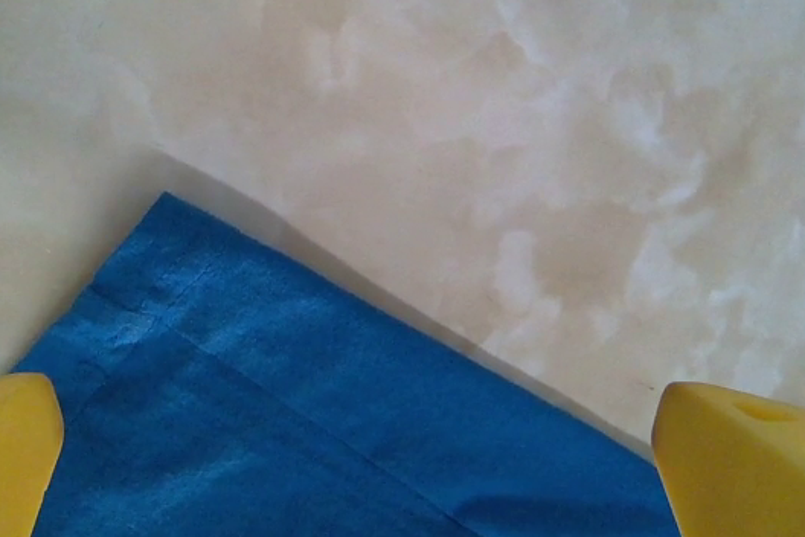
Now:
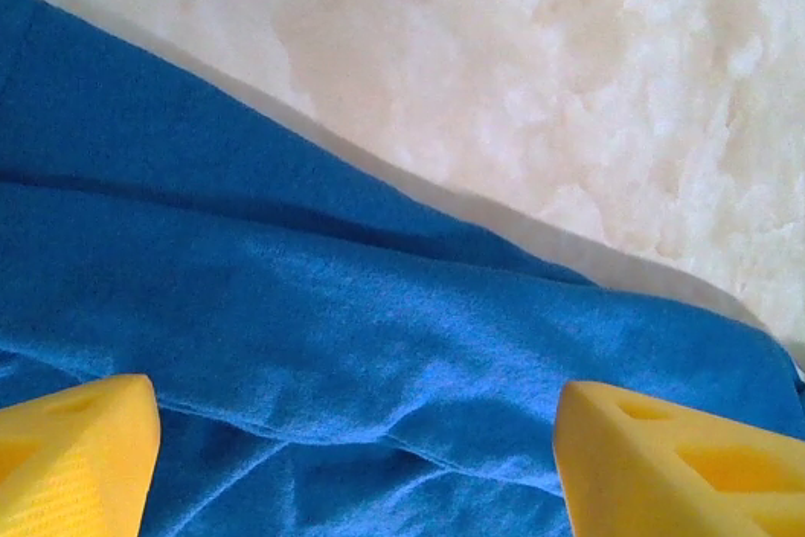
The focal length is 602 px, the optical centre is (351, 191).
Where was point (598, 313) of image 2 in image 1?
out of view
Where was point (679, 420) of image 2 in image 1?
on the gripper
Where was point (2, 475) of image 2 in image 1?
on the gripper
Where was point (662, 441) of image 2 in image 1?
on the gripper
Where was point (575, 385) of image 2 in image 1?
on the gripper
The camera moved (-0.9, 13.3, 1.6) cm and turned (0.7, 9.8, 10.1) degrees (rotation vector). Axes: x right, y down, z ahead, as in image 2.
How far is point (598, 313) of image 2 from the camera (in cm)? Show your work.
Same point in image 1: out of view, so can't triangulate
Depth ~ 19.4 cm
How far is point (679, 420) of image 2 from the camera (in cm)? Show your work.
Same point in image 1: it moves with the camera, so can't triangulate
Depth ~ 7.6 cm
